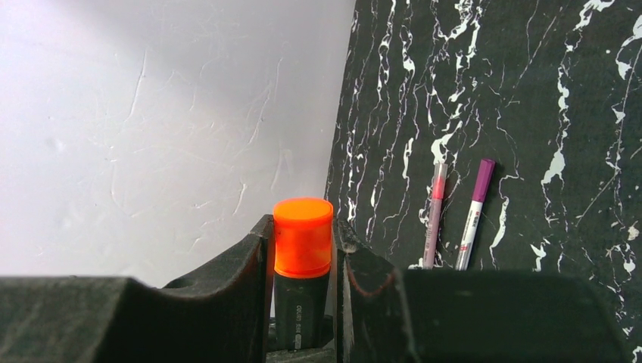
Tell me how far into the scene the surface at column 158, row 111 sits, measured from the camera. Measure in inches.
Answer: 20.0 inches
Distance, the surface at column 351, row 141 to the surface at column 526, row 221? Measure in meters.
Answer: 0.309 meters
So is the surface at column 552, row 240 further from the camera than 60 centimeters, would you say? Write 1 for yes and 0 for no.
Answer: 0
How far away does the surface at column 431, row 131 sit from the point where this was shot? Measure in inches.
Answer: 15.3 inches
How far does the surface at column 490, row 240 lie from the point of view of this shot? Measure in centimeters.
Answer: 30.7 centimeters
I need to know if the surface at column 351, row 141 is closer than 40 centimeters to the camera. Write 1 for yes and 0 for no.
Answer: 0
